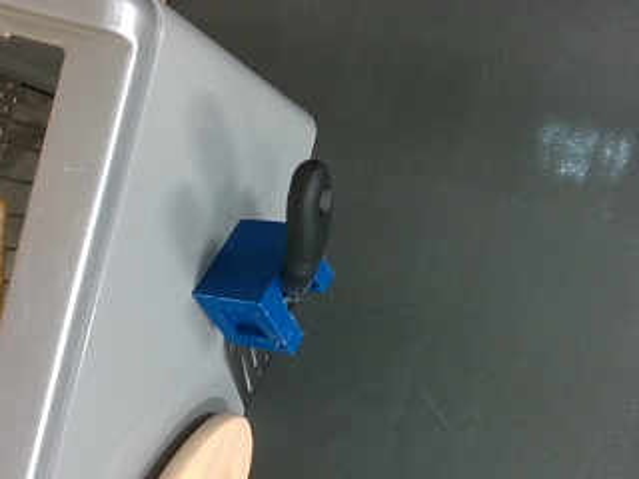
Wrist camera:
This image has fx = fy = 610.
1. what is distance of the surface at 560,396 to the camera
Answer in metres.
0.477 m.
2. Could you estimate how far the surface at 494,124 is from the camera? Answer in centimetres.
51.0 cm.
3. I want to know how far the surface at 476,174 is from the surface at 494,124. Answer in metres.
0.044 m.
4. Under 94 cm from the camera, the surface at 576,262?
Yes.
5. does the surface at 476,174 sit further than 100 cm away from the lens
No.
